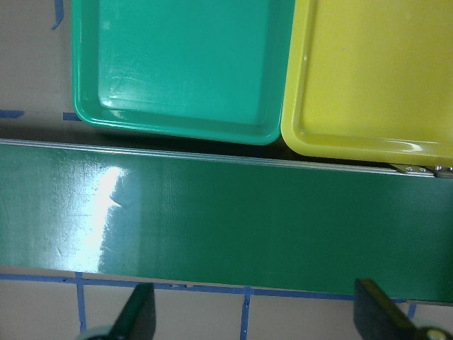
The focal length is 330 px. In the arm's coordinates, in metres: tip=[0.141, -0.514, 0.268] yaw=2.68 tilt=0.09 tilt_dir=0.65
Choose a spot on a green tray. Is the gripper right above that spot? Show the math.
Green tray: at (187, 69)
Where the gripper would land: (246, 187)
Error right in the image ≈ -0.068 m
Error up in the image ≈ 0.132 m
Image right, in the arm's axes = (cos(yaw), sin(yaw)) = (cos(2.68), sin(2.68)) = (-0.895, 0.445)
Image up, in the arm's axes = (-sin(yaw), cos(yaw)) = (-0.445, -0.895)
Move = error right × image right + error up × image up = -0.068 × (-0.895, 0.445) + 0.132 × (-0.445, -0.895) = (0.002, -0.148) m
Goal = tip + move = (0.141, -0.514) + (0.002, -0.148) = (0.143, -0.662) m
Length of the move = √(0.002² + (-0.148)²) = 0.148 m
Lined up (within 0.02 m)? 0.148 ≥ 0.02, so no
